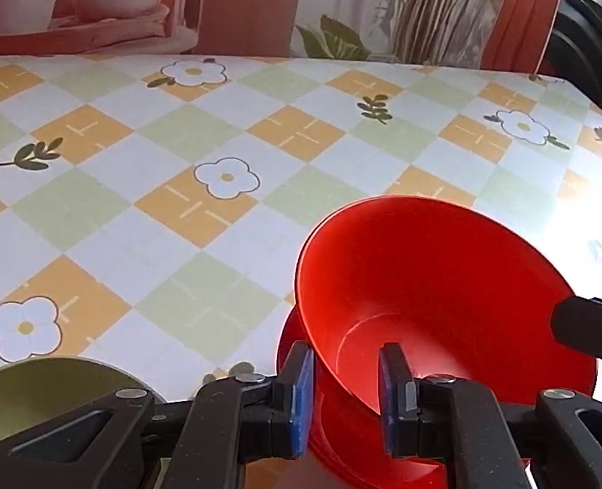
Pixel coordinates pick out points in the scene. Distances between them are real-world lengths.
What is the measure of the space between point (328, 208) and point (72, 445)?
0.280 meters

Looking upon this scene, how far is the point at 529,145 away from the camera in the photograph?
0.456 m

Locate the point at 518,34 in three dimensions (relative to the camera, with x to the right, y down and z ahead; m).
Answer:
(0.305, -0.299, 0.687)

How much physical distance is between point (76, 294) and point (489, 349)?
205 millimetres

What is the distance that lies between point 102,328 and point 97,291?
0.078ft

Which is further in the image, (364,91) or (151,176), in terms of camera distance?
(364,91)

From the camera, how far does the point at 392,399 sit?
0.111 meters

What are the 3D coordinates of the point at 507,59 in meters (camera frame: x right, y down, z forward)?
(0.296, -0.269, 0.715)

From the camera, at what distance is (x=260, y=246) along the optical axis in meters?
0.317

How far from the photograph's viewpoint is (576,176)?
1.424 feet

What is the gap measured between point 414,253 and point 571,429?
5.32 inches

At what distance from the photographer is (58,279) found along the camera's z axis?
27.4 centimetres

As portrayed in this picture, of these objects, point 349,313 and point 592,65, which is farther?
point 592,65

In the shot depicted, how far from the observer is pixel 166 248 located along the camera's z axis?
11.97 inches

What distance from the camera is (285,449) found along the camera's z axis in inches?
4.05

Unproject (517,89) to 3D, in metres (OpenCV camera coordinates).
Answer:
(0.234, -0.169, 0.542)

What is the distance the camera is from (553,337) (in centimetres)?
18.6

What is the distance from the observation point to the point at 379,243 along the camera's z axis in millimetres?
204

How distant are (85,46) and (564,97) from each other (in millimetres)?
536

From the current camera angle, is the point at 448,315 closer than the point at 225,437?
No

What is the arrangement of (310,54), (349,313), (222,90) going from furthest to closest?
(310,54)
(222,90)
(349,313)

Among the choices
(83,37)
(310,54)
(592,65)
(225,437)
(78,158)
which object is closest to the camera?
(225,437)
